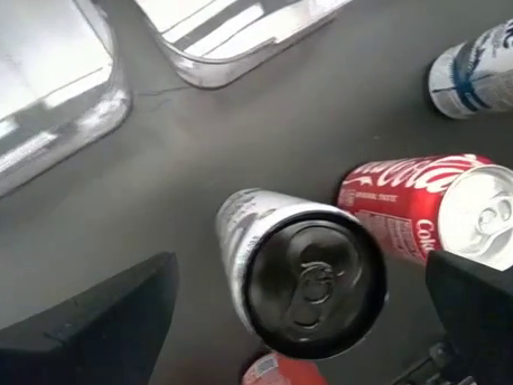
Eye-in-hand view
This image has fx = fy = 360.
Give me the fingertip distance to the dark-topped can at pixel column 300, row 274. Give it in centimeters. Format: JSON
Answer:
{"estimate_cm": 2.0}
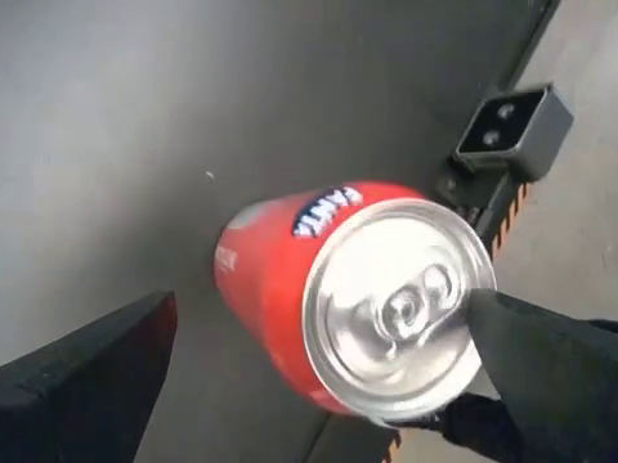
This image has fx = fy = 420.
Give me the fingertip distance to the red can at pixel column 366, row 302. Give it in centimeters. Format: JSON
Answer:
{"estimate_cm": 1.4}
